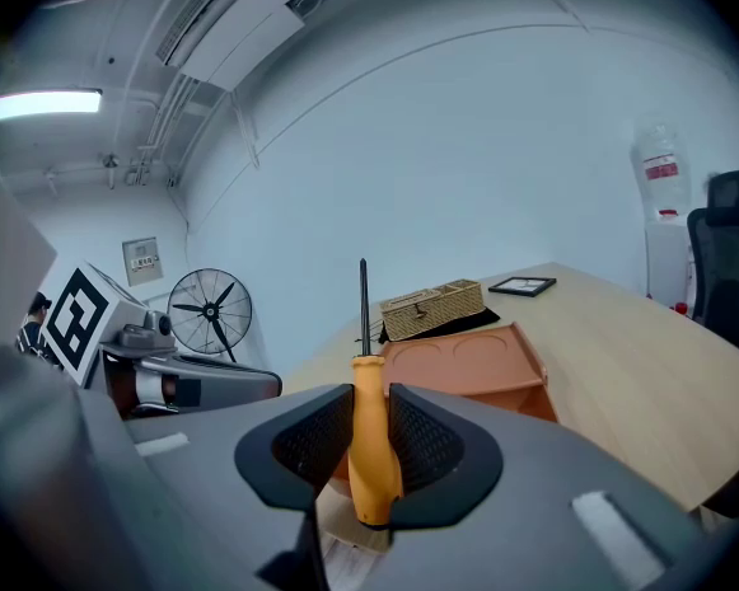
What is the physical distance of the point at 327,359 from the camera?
0.59 meters

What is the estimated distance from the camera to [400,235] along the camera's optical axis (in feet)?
3.24

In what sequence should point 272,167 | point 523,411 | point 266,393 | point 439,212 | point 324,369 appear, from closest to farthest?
point 266,393, point 523,411, point 324,369, point 439,212, point 272,167

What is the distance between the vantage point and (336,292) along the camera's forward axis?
4.140ft

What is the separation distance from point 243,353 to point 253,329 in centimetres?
56.6

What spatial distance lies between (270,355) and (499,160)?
2382 millimetres

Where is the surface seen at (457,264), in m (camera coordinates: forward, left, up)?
(0.911, -0.442, 0.154)

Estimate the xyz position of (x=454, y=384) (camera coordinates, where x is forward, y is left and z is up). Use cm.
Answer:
(21.9, -10.7, -11.3)

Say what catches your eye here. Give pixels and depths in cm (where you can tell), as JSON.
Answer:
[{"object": "screwdriver", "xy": [370, 444]}, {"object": "orange box", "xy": [471, 352], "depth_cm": 26.5}]

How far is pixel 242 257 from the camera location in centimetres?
159.6

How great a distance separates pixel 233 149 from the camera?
4.307 ft

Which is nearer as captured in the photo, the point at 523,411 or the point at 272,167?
the point at 523,411

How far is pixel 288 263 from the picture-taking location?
137.0cm

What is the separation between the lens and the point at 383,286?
111.1 cm

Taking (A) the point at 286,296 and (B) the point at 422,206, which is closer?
(B) the point at 422,206

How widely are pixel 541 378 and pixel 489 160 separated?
0.98 meters

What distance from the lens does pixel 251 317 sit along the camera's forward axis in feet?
5.69

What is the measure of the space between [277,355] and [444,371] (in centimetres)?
191.1
